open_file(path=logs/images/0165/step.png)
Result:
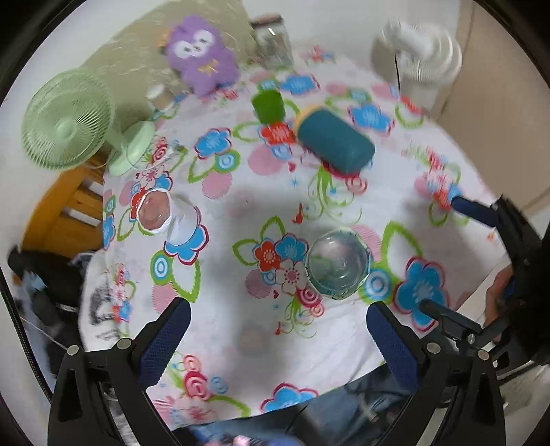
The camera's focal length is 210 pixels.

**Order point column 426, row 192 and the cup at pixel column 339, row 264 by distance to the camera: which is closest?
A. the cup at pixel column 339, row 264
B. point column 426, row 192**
A

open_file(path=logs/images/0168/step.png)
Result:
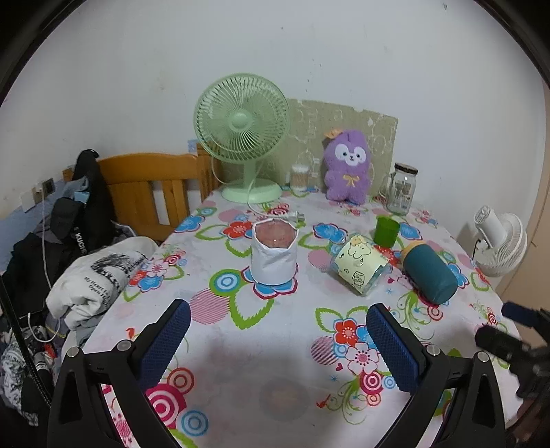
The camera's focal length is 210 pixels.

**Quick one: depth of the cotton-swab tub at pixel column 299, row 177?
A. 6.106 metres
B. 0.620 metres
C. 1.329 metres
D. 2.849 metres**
B

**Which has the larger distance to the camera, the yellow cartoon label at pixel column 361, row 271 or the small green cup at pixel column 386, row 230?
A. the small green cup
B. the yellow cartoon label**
A

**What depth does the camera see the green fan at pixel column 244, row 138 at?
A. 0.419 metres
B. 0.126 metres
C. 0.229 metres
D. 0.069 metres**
A

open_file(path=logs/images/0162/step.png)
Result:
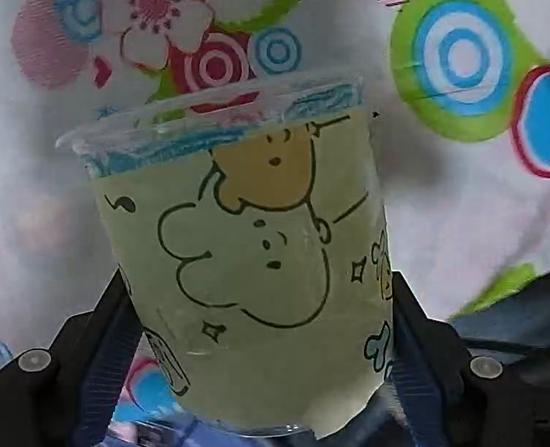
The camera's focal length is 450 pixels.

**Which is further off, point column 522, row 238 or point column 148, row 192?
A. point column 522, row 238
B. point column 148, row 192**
A

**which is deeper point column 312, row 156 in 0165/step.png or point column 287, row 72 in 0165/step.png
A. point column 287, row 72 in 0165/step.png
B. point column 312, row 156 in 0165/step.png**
A

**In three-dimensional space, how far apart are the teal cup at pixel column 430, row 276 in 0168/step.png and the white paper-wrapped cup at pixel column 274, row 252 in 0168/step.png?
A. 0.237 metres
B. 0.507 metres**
A

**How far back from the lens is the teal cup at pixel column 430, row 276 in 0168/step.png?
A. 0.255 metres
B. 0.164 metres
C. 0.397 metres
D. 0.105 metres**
A

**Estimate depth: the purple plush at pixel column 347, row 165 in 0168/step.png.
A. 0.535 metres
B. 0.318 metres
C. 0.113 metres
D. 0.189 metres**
A

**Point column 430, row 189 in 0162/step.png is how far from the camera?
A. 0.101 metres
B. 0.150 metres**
B

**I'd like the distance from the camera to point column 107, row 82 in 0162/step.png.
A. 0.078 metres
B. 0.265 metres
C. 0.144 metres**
C

